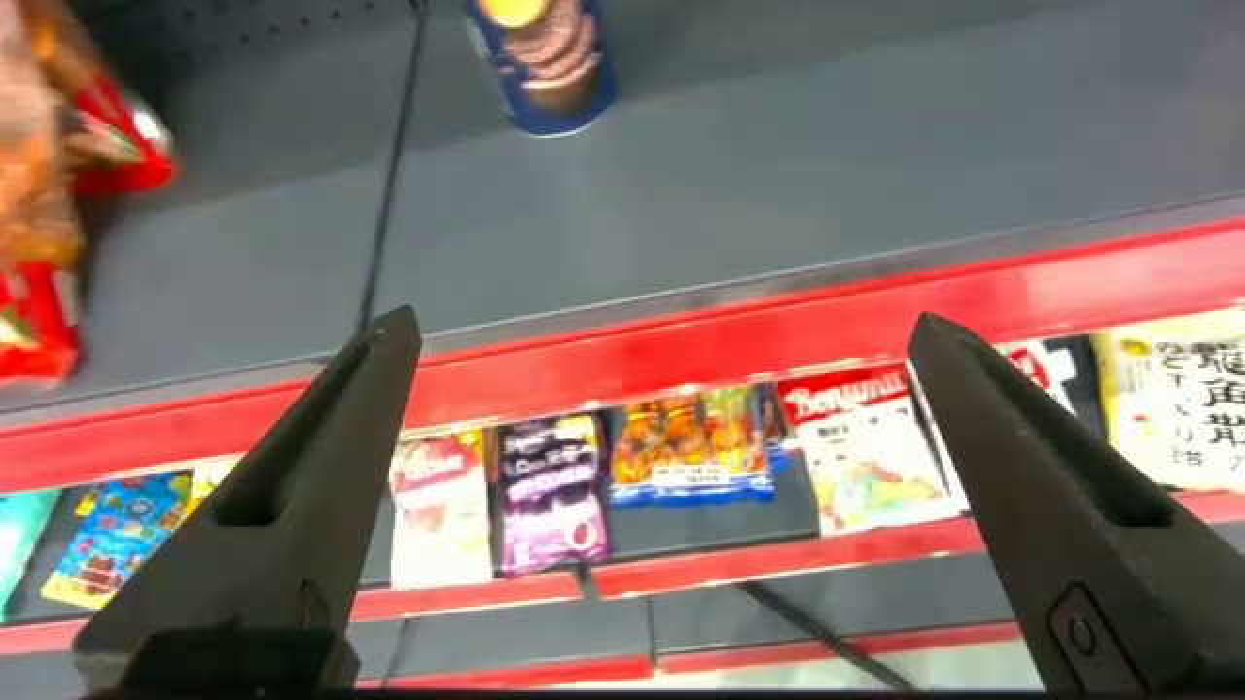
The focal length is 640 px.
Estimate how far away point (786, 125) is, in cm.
30.9
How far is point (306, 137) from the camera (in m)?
0.401
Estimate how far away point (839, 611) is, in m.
0.924
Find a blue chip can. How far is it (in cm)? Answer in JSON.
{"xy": [537, 39], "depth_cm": 30.7}
